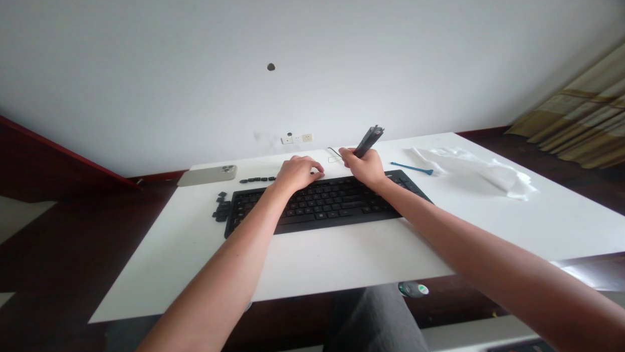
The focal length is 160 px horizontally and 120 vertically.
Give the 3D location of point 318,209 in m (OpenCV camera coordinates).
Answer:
(0.012, 0.091, 0.324)

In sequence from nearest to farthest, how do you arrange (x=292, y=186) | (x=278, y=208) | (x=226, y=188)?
(x=278, y=208) → (x=292, y=186) → (x=226, y=188)

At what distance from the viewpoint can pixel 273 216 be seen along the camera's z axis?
276mm

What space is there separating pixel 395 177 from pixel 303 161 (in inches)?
8.83

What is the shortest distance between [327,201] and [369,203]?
87mm

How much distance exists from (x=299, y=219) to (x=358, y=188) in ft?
0.524

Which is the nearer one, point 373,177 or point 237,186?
point 373,177

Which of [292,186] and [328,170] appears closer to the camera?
[292,186]

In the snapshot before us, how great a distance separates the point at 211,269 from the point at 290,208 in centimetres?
17.5

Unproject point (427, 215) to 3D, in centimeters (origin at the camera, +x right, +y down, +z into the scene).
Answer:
(18.0, 8.2, 25.3)

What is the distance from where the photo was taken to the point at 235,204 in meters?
0.353

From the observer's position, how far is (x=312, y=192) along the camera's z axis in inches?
14.05

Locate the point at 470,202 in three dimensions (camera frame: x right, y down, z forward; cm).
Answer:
(33.8, 7.4, 35.0)

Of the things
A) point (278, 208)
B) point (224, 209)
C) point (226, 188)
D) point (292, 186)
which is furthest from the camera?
point (226, 188)

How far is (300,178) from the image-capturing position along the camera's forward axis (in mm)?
330

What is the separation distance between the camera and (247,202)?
1.150ft

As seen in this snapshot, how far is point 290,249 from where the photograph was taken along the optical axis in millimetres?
282

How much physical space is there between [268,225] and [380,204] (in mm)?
227

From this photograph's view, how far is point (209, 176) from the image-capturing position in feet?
1.482

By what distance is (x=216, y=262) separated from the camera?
213 mm

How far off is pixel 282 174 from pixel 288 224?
0.451 ft

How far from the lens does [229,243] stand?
234mm

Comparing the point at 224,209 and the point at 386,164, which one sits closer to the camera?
the point at 224,209
